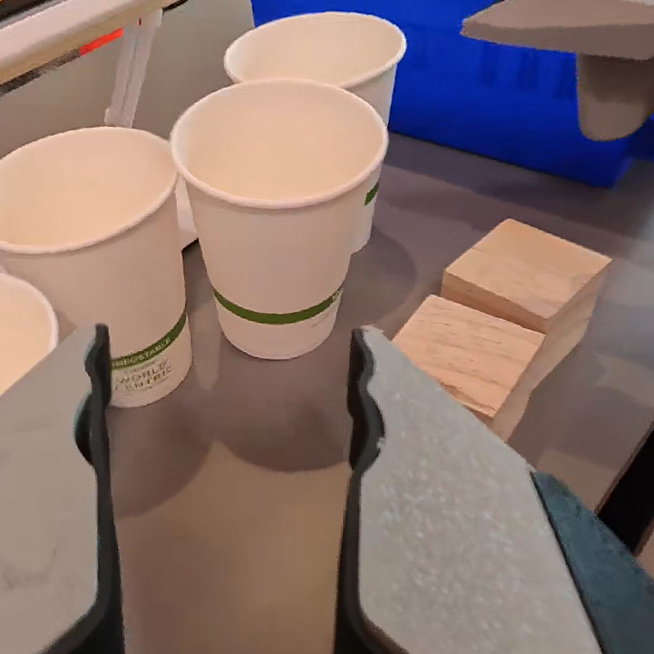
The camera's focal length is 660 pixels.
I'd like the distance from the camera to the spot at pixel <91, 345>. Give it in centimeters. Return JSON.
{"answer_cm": 11.5}

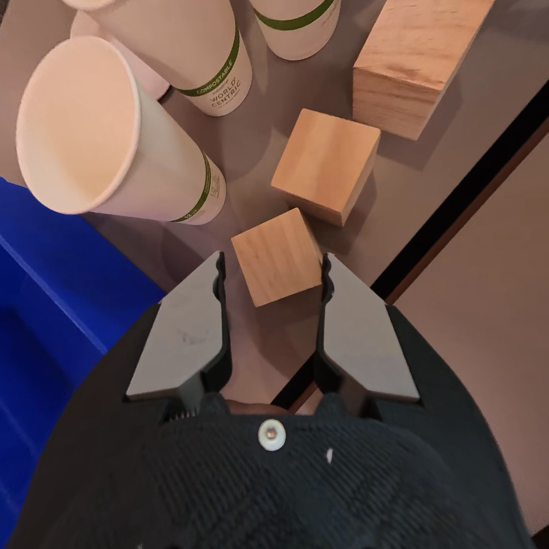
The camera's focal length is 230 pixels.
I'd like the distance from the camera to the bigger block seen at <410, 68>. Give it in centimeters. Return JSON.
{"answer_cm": 12.6}

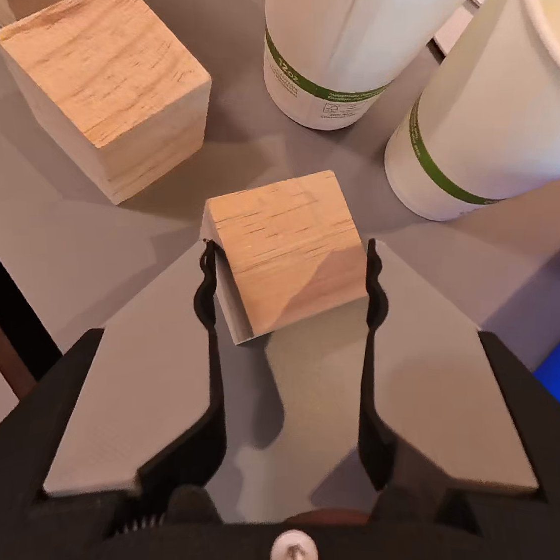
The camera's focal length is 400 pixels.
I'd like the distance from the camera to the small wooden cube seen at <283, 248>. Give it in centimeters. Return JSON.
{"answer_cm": 14.3}

